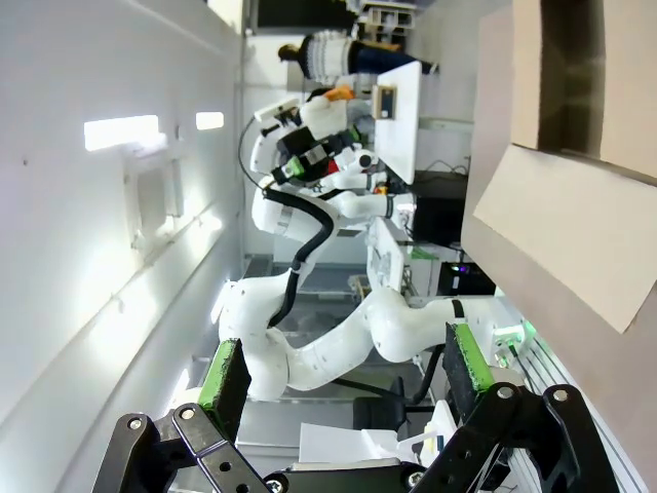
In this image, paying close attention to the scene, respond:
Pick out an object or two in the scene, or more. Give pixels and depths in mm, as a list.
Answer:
- box [574,216]: 359 mm

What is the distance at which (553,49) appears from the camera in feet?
1.412

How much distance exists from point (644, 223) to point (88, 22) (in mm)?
2677

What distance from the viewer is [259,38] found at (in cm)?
426.8

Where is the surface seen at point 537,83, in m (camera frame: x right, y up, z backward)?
(0.277, 0.227, -0.407)

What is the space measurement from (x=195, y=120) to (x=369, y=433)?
321.1cm

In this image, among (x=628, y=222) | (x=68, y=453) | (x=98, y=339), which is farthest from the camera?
(x=98, y=339)

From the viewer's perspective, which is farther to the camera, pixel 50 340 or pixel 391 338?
pixel 50 340

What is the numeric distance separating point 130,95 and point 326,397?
316.1 centimetres

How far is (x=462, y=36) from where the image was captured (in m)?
2.688

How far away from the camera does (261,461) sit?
113.53 inches

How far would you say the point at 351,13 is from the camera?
13.563 ft

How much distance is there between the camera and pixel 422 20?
3.676 metres

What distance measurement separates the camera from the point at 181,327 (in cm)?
319.4

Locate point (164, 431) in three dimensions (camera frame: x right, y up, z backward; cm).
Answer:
(-4.9, -5.2, -9.4)

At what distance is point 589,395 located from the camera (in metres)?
0.412

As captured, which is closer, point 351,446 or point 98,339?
point 351,446

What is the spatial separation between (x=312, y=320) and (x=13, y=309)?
3611mm
